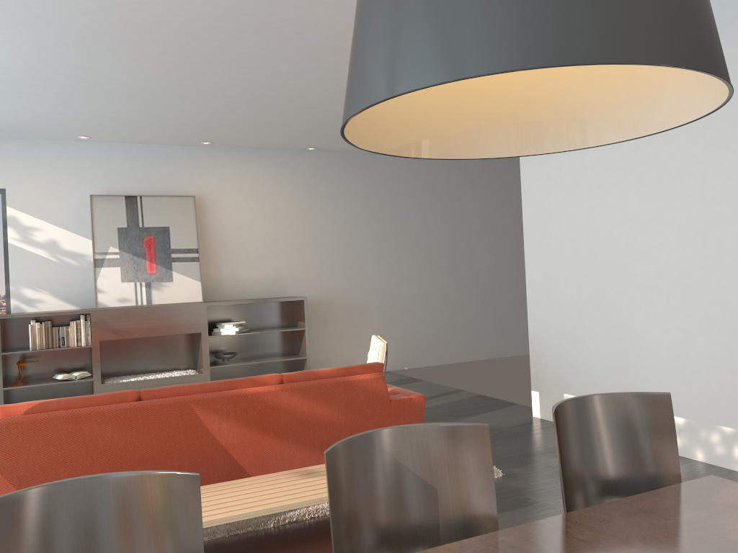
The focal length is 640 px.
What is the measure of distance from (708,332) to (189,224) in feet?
19.2

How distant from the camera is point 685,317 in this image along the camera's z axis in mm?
4455

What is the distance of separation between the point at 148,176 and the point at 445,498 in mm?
7061

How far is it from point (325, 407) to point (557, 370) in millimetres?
2760

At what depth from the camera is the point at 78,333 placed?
22.8ft

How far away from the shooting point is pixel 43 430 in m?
3.03

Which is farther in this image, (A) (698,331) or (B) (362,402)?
(A) (698,331)

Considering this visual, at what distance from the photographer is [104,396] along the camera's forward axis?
3.23 m

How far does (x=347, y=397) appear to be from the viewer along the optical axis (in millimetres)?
3706

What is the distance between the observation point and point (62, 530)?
4.50 feet

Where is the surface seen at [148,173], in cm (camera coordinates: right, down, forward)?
(-273, -121, 790)

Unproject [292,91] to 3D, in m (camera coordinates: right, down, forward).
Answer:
(-0.72, -1.68, 5.97)

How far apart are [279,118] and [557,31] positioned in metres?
6.50

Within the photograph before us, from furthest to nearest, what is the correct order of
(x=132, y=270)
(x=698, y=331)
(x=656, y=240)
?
(x=132, y=270) > (x=656, y=240) > (x=698, y=331)

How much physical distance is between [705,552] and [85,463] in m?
2.75

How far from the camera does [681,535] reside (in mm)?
1559

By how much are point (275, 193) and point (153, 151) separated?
1621mm

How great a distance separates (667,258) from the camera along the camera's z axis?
4570mm

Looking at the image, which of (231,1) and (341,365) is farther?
(341,365)

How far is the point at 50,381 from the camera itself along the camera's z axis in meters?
6.94

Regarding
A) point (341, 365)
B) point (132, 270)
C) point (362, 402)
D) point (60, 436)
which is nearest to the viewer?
point (60, 436)

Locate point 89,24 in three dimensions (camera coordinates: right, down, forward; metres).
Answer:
(-1.86, -1.64, 4.26)
